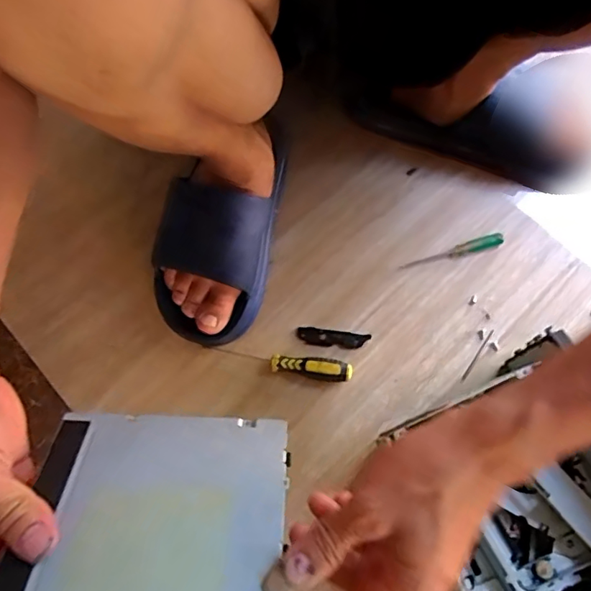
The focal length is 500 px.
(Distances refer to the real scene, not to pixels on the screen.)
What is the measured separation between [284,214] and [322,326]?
0.451 feet

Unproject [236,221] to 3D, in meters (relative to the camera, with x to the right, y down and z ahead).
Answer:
(-0.060, -0.075, 0.508)

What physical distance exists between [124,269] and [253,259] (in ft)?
0.529

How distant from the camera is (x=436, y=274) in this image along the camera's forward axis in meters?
0.553

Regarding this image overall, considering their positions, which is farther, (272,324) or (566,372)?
(272,324)

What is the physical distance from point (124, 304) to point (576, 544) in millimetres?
484

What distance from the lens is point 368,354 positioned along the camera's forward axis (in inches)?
20.76

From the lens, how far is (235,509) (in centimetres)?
30.6

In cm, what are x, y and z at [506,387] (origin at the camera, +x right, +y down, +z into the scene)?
(11.2, 4.9, 26.6)

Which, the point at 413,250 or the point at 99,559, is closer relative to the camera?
the point at 99,559

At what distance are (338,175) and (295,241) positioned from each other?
0.102 metres

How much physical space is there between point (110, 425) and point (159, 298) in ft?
0.685

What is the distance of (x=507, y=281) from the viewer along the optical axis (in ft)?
1.769

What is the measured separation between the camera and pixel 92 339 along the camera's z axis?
0.551 meters

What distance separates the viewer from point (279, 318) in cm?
54.0

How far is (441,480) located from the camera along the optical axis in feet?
0.826

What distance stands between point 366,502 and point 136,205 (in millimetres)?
450

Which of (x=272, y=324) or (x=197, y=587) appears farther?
(x=272, y=324)

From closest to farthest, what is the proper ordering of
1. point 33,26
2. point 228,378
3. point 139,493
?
point 33,26 < point 139,493 < point 228,378

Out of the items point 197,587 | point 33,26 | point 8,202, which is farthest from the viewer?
point 8,202

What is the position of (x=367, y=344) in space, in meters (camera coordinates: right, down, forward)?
(0.076, 0.051, 0.530)

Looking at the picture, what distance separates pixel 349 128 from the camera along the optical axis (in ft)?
2.009

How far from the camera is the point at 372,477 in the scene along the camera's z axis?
0.265 meters
